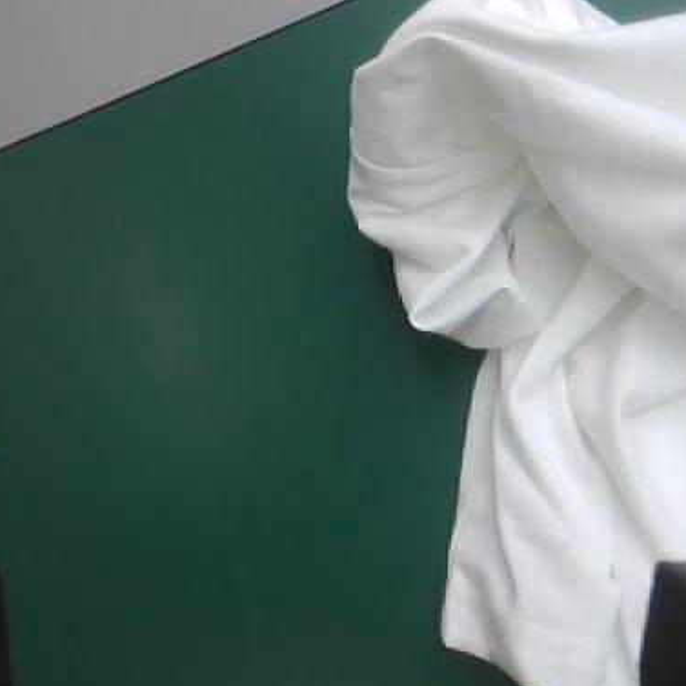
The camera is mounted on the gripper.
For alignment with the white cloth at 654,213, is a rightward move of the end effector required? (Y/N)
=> Y.
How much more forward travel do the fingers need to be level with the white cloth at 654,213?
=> About 0.23m.
